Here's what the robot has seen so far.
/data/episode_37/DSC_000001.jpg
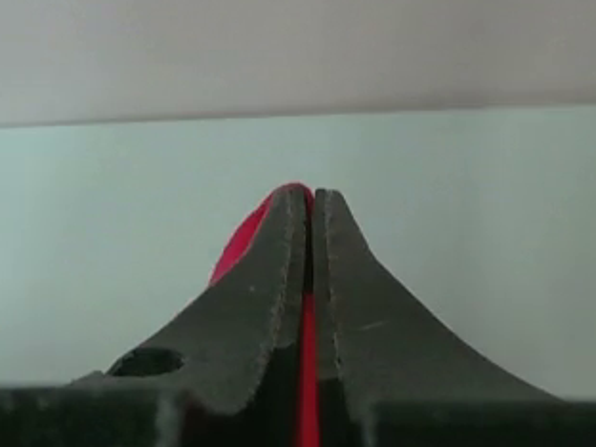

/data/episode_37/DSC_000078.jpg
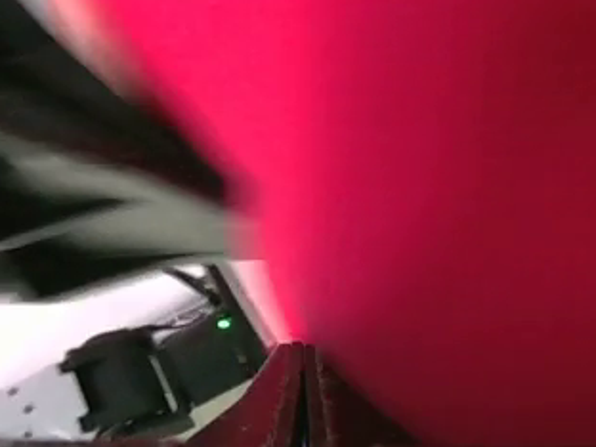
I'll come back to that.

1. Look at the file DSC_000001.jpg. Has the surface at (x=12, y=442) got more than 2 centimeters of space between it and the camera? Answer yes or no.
Yes.
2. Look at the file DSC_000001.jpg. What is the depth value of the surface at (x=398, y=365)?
Depth: 7.1 centimeters.
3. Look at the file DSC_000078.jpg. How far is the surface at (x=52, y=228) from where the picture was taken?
The surface at (x=52, y=228) sits about 22.5 centimeters away.
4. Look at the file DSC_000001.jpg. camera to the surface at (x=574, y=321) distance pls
Maybe 51.5 centimeters.
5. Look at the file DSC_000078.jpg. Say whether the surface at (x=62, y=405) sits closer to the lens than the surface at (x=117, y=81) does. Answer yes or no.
No.
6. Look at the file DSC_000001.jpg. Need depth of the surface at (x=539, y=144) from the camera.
It's roughly 55.9 centimeters from the lens.
